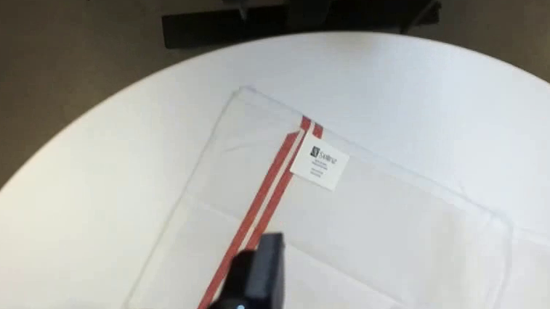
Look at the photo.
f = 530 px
Input: Find out if the spot at pixel (264, 122) is farther than 90 cm from the camera
Output: no
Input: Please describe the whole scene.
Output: A white cloth with red stripes is spread out on a round white tabletop, with a small printed white label on it. A dark, blurry object sticks up into view at the bottom edge. Beyond the table is a brownish floor with something black on it.
Input: Checking: how far is the spot at pixel (110, 35) from my camera right now?
Output: 139 cm
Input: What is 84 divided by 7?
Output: 84 divided by 7 is 12.
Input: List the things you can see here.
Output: White table, striped cloth, white label, dark object at the bottom, brownish floor, black object beyond the table
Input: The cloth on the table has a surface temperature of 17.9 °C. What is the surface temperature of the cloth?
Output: The cloth's surface temperature is 17.9 °C.
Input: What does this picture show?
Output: A white cloth with red stripes and a small white label lies on a round white table.
